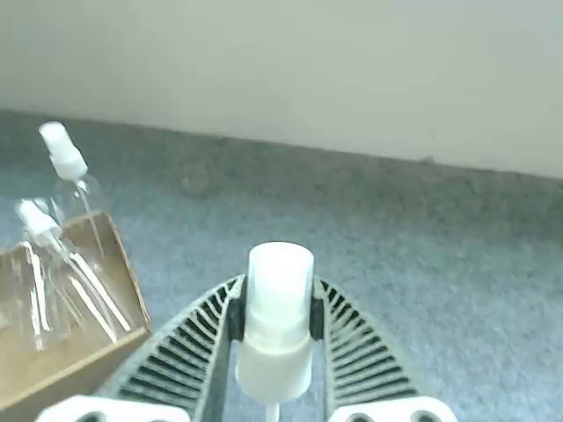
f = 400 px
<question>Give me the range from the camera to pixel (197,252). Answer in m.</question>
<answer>0.403 metres</answer>
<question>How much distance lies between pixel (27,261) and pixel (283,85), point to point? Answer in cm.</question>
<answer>30.8 centimetres</answer>
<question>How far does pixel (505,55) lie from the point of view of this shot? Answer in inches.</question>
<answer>14.4 inches</answer>
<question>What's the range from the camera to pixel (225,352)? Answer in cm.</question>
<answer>10.4 centimetres</answer>
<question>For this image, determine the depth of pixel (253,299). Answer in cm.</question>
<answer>12.2 centimetres</answer>
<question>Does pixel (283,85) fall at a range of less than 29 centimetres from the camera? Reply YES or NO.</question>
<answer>NO</answer>
